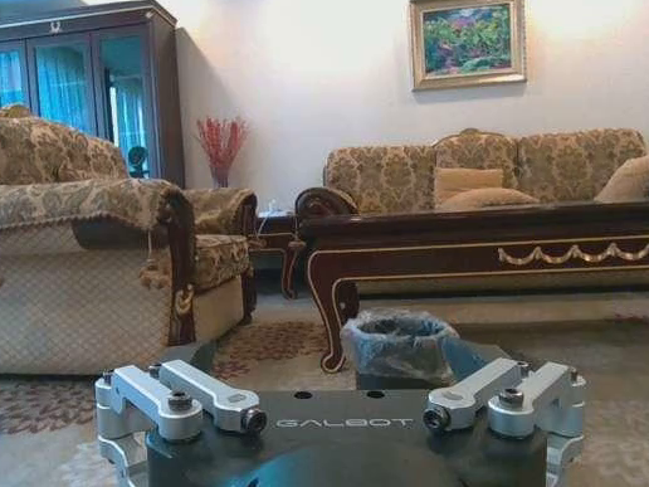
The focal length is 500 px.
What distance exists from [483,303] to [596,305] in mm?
529

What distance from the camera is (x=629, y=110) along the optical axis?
3517 mm

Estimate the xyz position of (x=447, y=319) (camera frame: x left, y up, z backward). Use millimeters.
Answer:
(-567, -350, -2333)

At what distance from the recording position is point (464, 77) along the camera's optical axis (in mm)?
3634

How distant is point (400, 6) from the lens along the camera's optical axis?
3659 millimetres

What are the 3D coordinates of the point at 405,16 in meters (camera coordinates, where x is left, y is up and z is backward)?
(-0.600, 1.679, -3.659)

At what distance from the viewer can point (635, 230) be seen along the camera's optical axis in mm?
1537

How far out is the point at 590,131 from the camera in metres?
3.331

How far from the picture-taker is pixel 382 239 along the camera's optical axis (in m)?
1.621

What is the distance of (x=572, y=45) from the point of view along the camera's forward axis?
139.15 inches

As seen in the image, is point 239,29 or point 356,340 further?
point 239,29

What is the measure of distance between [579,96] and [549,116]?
0.241 meters

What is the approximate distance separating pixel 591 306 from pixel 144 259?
6.902ft

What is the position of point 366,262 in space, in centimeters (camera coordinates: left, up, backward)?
(-13.7, -6.1, -163.8)

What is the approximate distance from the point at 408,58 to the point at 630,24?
60.01 inches

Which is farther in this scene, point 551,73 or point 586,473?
point 551,73

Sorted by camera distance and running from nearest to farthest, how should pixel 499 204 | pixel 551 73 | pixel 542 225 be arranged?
pixel 542 225 < pixel 499 204 < pixel 551 73

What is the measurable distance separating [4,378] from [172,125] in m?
2.450

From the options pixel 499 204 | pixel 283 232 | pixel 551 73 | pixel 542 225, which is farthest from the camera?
pixel 551 73

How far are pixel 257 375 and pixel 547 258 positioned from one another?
3.333ft

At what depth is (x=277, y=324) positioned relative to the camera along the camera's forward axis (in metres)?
2.427

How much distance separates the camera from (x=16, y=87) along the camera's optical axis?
144.47 inches

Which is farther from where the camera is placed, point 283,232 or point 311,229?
point 283,232
